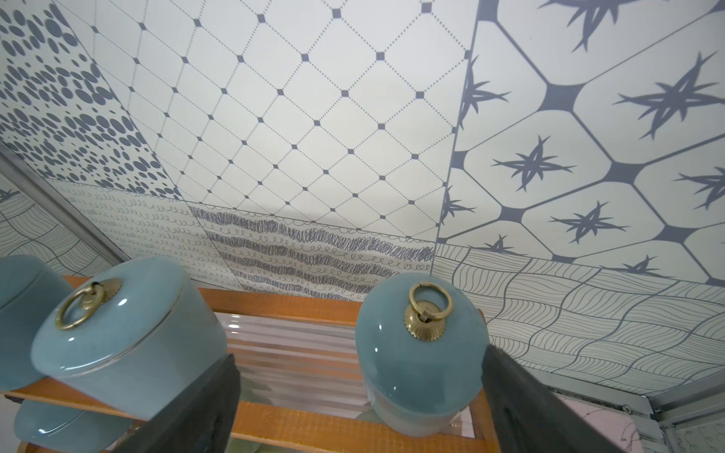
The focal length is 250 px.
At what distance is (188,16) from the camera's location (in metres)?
0.230

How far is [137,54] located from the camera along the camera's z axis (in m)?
0.271

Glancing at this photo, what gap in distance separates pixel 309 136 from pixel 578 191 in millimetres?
267

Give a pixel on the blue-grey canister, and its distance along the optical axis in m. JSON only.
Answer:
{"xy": [420, 352], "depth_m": 0.128}

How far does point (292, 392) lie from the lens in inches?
12.56

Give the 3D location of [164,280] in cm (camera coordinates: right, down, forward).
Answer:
(-13.1, 3.7, 17.0)

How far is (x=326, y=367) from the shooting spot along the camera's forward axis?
1.097ft

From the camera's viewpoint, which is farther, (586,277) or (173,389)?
(586,277)

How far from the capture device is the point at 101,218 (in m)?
0.576

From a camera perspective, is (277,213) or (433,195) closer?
(433,195)

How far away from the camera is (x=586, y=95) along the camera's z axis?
187 mm

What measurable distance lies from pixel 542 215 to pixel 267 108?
0.996 feet

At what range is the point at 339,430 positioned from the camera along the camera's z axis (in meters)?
0.178

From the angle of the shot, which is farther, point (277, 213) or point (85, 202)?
point (85, 202)

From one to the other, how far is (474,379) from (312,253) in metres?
0.323

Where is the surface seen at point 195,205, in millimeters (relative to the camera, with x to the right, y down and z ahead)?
(-276, -26, 427)

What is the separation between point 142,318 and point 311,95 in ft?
0.688

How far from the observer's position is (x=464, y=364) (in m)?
0.126
